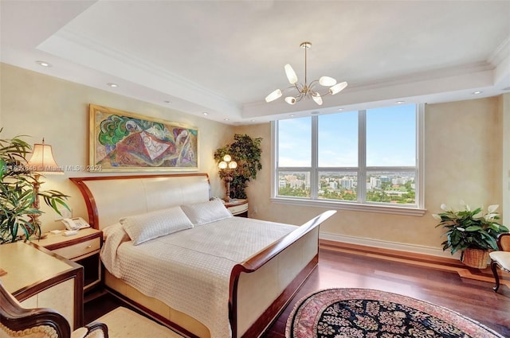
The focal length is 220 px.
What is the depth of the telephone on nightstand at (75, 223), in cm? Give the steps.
Edges: (64, 224), (88, 223)
Real size ≈ 26.8 cm
Size in the image = √((88 − 64)² + (224 − 223)²) = 24 px
Distance = focal length × real size / size in the image = 220 × 26.8 / 24 = 245.7 cm
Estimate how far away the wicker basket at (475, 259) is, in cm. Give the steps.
Edges: (461, 258), (489, 258)
Real size ≈ 39.3 cm
Size in the image = 489 − 461 = 28 px
Distance = focal length × real size / size in the image = 220 × 39.3 / 28 = 308.8 cm
